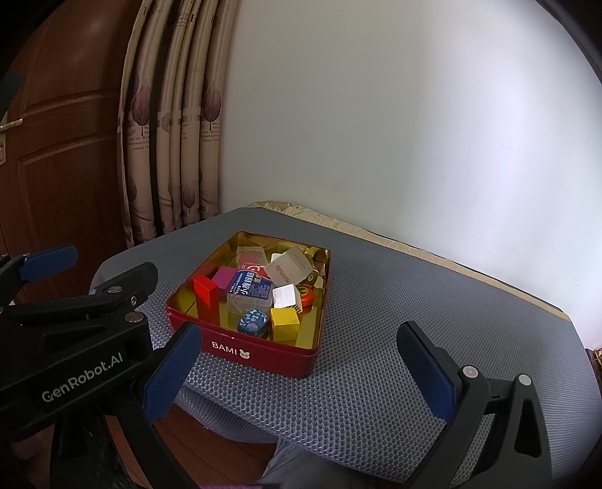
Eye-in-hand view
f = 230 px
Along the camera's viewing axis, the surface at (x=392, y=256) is 22.0 inches out.
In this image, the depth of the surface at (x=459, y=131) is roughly 18.2 inches.
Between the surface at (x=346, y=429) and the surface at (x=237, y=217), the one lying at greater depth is the surface at (x=237, y=217).
